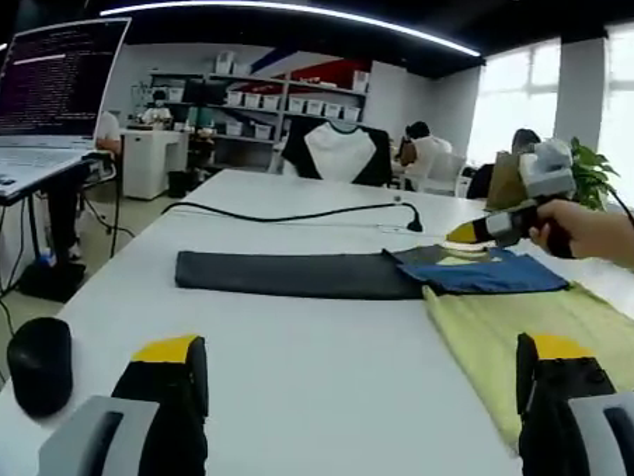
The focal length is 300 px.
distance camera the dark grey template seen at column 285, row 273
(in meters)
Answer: about 0.381 m
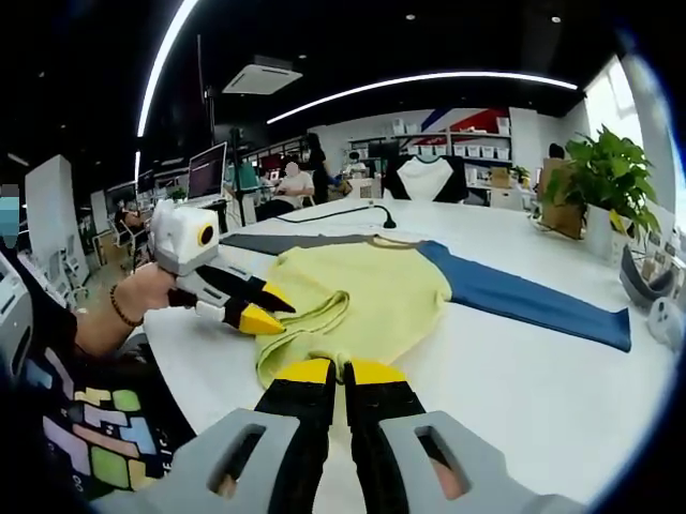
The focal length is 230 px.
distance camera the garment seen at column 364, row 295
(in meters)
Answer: about 0.292 m
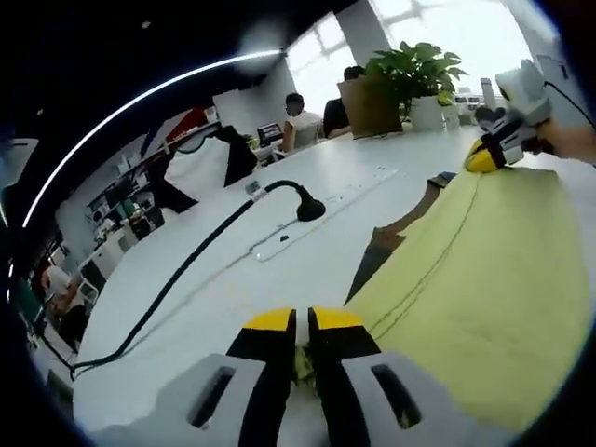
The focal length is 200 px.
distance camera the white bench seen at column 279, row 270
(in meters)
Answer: about 0.180 m
